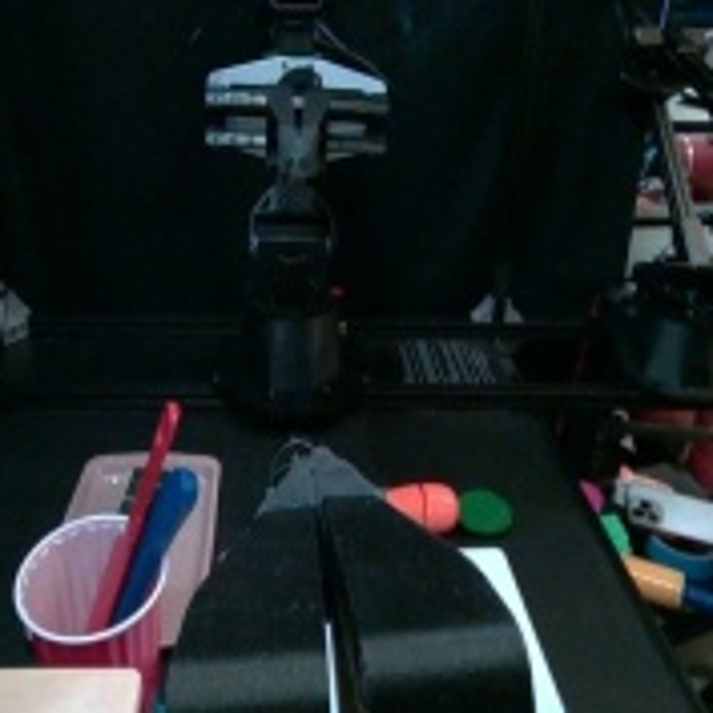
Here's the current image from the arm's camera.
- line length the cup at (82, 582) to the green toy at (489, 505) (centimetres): 39.2
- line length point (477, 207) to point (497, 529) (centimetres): 42.9
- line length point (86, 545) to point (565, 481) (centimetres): 48.4
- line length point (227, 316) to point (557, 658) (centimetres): 59.4
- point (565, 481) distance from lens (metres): 0.675
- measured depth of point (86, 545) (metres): 0.425
